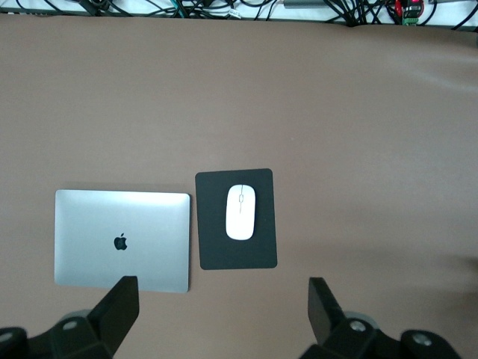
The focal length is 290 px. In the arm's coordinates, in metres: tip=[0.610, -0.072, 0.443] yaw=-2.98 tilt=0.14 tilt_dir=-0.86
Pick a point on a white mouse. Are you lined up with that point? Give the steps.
White mouse: pixel (241, 196)
Spot straight below the gripper: (252, 219)
Offset right in the picture ≈ -0.022 m
Offset up in the picture ≈ 0.048 m
Picture right, in the arm's axes = (cos(yaw), sin(yaw)) = (cos(-2.98), sin(-2.98)) = (-0.987, -0.161)
Picture up, in the arm's axes = (-sin(yaw), cos(yaw)) = (0.161, -0.987)
Move = offset right * picture right + offset up * picture up = -0.022 * (-0.987, -0.161) + 0.048 * (0.161, -0.987) = (0.029, -0.044) m
New position = tip + move = (0.610, -0.072) + (0.029, -0.044) = (0.639, -0.116) m
Distance to move = sqrt(0.029^2 + (-0.044)^2) = 0.053 m
Lined up (within 0.02 m)? 0.053 >= 0.02, so no
